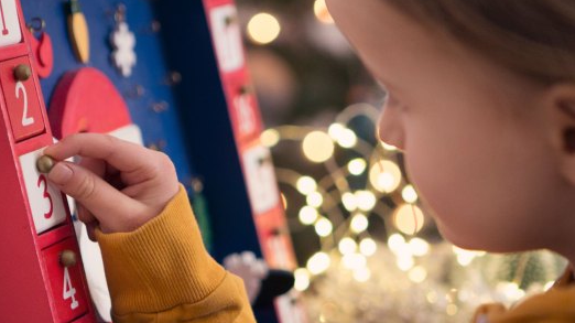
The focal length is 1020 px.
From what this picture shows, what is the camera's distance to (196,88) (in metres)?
1.09

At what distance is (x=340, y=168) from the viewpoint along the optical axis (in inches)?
73.5

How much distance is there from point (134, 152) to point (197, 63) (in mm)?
345

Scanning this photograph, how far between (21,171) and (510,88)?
12.5 inches

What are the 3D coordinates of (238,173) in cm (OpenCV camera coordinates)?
(-5, 1, 109)

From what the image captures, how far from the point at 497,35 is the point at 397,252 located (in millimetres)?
882

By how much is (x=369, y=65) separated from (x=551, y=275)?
2.71 feet

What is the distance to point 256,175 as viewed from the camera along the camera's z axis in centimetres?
111

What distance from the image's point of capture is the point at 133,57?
0.99 meters

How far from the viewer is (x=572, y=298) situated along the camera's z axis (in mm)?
577

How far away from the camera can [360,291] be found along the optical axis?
4.42 feet

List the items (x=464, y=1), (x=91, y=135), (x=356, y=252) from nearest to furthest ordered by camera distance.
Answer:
(x=464, y=1)
(x=91, y=135)
(x=356, y=252)

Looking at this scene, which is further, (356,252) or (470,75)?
(356,252)

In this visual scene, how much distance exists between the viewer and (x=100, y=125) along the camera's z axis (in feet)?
2.85

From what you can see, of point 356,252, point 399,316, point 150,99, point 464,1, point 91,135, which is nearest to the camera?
point 464,1

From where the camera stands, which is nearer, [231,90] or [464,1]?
[464,1]

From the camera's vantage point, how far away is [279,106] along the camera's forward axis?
190cm

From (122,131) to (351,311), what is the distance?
54 centimetres

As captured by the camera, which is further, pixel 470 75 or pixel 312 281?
pixel 312 281

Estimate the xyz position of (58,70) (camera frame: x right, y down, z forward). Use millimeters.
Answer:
(-188, -75, 831)

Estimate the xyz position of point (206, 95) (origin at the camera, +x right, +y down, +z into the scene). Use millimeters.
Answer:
(-87, -71, 1086)

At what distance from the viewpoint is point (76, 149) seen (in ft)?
2.33

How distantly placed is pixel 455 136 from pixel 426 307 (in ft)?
2.29
